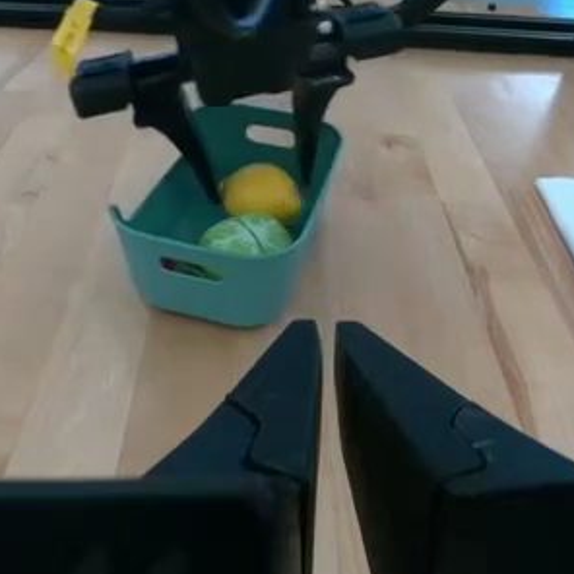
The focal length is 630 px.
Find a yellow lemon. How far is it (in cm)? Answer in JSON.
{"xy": [258, 189], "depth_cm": 37.8}
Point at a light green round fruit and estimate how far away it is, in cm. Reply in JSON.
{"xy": [251, 235], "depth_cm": 33.1}
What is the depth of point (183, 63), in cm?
33.6
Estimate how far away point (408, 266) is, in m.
0.381
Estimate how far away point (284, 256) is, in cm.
30.0
